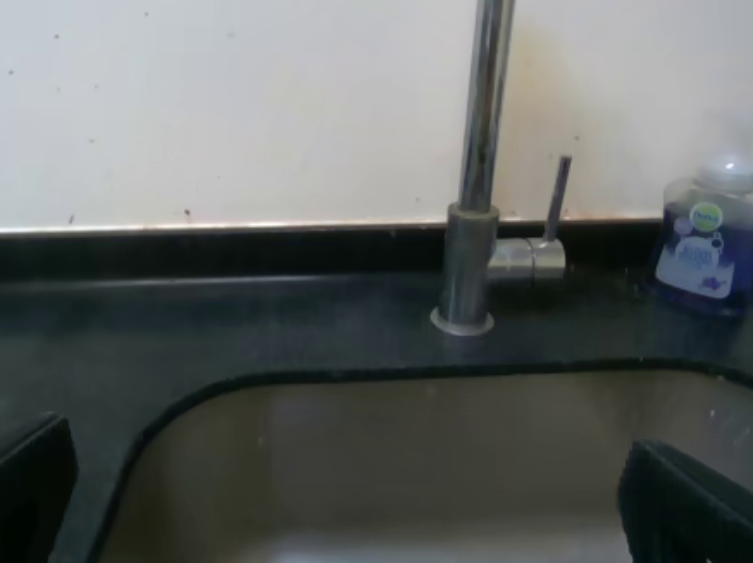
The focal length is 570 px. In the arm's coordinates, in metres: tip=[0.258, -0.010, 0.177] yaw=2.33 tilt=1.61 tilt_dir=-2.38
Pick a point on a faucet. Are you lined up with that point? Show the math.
Faucet: pixel (483, 148)
Spot straight below the gripper: below the image
Offset right in the image ≈ 0.086 m
Offset up in the image ≈ 0.316 m
Image right, in the arm's axes = (cos(yaw), sin(yaw)) = (cos(2.33), sin(2.33)) = (-0.688, 0.725)
Image up, in the arm's axes = (-sin(yaw), cos(yaw)) = (-0.725, -0.688)
Move = offset right * image right + offset up * image up = 0.086 * (-0.688, 0.725) + 0.316 * (-0.725, -0.688) = (-0.288, -0.155) m
Target = tip + move = (0.258, -0.010) + (-0.288, -0.155) = (-0.030, -0.165) m
Length of the move = sqrt((-0.288)^2 + (-0.155)^2) = 0.327 m
Lined up (within 0.02 m)? 0.327 >= 0.02, so no
